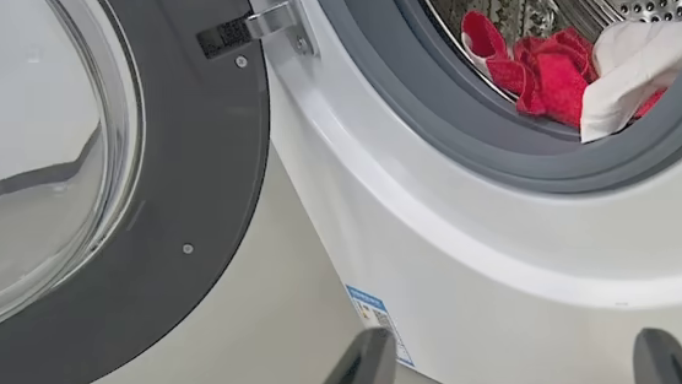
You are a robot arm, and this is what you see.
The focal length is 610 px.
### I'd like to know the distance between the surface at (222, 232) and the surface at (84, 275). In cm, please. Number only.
10.2

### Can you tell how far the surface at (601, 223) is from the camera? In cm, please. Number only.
37.1

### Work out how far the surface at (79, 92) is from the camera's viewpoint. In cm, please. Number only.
46.4

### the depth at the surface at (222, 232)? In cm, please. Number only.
53.2

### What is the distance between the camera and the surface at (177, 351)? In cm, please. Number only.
99.0

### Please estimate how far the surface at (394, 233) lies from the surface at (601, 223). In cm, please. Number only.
21.7

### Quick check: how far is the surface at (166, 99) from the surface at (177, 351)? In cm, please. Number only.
61.2

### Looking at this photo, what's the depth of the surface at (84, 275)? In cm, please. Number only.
49.2

